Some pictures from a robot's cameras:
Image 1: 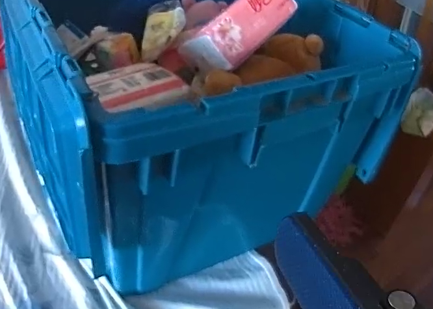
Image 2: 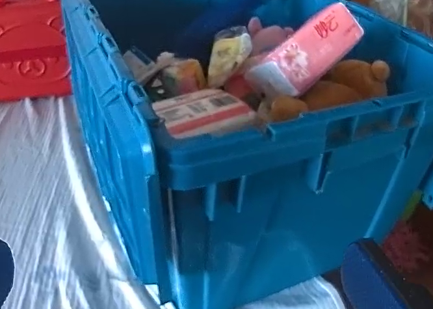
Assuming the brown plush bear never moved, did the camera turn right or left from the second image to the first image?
right
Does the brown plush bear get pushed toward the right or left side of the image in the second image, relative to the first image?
right
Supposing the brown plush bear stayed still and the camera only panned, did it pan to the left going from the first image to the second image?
yes
